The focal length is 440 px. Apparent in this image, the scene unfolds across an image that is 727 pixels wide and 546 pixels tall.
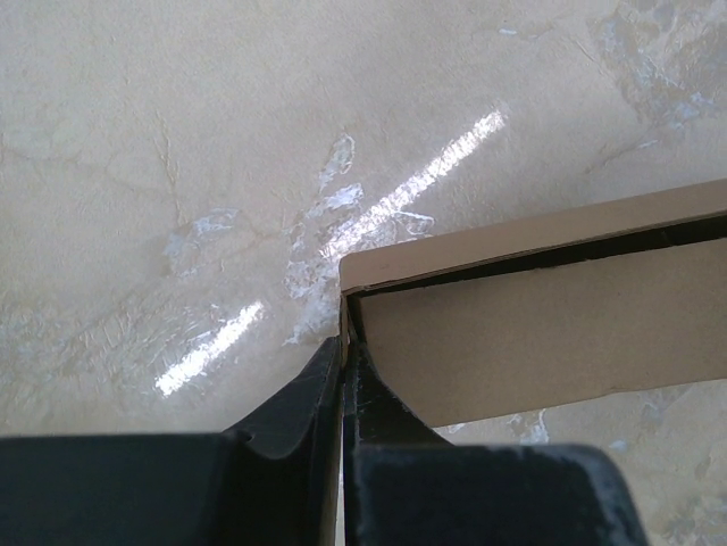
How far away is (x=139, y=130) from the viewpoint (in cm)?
23.8

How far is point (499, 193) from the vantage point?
0.24 m

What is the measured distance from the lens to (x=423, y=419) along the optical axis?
0.495ft

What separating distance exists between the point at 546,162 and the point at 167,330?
22.6 centimetres

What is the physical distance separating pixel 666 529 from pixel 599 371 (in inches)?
6.47

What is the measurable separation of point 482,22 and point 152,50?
181 mm

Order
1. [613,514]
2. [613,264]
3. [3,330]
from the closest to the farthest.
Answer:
[613,514], [613,264], [3,330]

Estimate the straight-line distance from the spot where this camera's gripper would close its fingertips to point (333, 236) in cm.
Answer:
10.3

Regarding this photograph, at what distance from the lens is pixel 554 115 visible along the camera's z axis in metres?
0.24

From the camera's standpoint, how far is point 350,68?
9.47 inches

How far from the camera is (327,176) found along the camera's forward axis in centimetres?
24.0

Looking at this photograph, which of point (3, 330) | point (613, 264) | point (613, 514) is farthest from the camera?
point (3, 330)

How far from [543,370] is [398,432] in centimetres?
9.2

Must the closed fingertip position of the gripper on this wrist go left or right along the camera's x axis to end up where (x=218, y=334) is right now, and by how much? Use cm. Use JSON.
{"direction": "left", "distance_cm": 7.4}

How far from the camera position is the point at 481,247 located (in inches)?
5.48

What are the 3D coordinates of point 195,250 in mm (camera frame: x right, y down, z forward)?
(-94, -14, 238)

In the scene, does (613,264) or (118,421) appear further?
(118,421)

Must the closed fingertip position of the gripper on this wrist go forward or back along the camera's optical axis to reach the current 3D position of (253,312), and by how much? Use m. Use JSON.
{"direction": "forward", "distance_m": 0.091}

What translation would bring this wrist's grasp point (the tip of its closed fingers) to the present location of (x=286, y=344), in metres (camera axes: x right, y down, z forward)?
(-0.037, 0.012, 0.091)

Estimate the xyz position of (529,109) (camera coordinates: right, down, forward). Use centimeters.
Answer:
(8.8, -9.2, 24.2)

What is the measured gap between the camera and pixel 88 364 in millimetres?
237

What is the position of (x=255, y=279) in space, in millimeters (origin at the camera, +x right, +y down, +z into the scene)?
(-62, 1, 239)

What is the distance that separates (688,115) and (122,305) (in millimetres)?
329

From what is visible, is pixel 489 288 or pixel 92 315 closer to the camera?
pixel 489 288

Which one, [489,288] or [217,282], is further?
[217,282]

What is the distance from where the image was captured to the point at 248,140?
239 millimetres

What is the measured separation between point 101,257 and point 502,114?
23.2 centimetres
